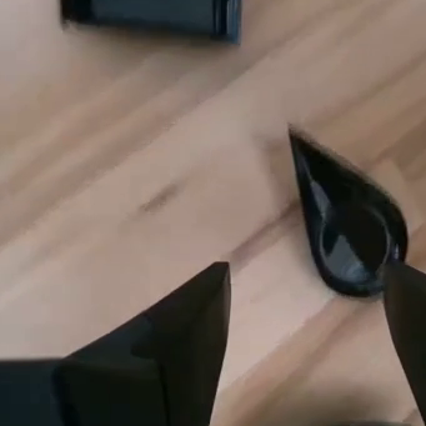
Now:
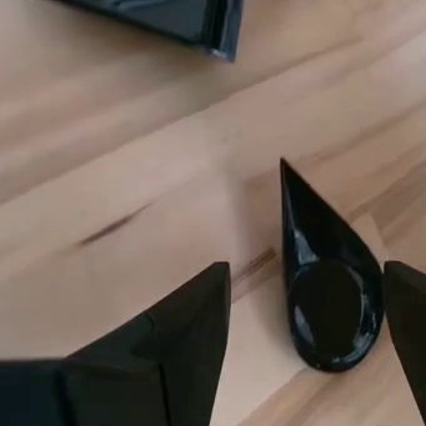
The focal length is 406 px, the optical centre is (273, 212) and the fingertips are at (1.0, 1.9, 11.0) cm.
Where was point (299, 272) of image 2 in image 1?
[320, 220]
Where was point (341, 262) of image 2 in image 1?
[361, 205]
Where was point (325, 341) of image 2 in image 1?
[351, 274]
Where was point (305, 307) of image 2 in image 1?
[328, 249]
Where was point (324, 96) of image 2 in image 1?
[336, 53]
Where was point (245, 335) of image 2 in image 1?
[279, 272]
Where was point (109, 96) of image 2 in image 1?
[142, 93]
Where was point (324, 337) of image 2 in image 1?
[350, 271]
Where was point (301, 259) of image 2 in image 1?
[322, 210]
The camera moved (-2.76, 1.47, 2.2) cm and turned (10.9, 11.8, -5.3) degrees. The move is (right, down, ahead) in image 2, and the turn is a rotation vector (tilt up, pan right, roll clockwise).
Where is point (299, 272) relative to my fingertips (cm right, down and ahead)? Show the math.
Same point in image 1: (320, 220)
Lens distortion: small
With the camera's turn undone = (320, 220) rotated by (-10.9, -11.8, 5.3) degrees = (231, 299)
Shift in x = 231 - 299 = -68 px
Pixels from centre = 231 - 273 = -42 px
Depth = (focal length * move right - pixels from centre * move ahead) / shift = (406 * (-2.76) - (-42) * 2.2) / (-68) = (-1120.56 - (-92.4)) / (-68) = -1028.16 / (-68) = 15.1 cm
Right of the camera = (x - centre x) * depth / focal length = (299 - 273) * 15.1 / 406 = 1.0 cm
Down from the camera = (y - centre y) * depth / focal length = (272 - 212) * 15.1 / 406 = 2.2 cm
From the fingertips = (right, down, depth) - fingertips = (1.0, 2.2, 15.1) - (1.0, 1.9, 11.0) = (0.0, 0.3, 4.1) cm
Between the fingers? no
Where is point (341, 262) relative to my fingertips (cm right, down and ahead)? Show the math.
Same point in image 1: (361, 205)
Lens distortion: small
With the camera's turn undone = (361, 205) rotated by (-10.9, -11.8, 5.3) degrees = (273, 287)
Shift in x = 273 - 341 = -68 px
Pixels from centre = 273 - 273 = 0 px
Depth = (focal length * move right - pixels from centre * move ahead) / shift = (406 * (-2.76) - 0 * 2.2) / (-68) = (-1120.56 - 0) / (-68) = -1120.56 / (-68) = 16.5 cm
Right of the camera = (x - centre x) * depth / focal length = (341 - 273) * 16.5 / 406 = 2.8 cm
Down from the camera = (y - centre y) * depth / focal length = (262 - 212) * 16.5 / 406 = 2.0 cm
From the fingertips = (right, down, depth) - fingertips = (2.8, 2.0, 16.5) - (1.0, 1.9, 11.0) = (1.8, 0.1, 5.5) cm
Between the fingers? no
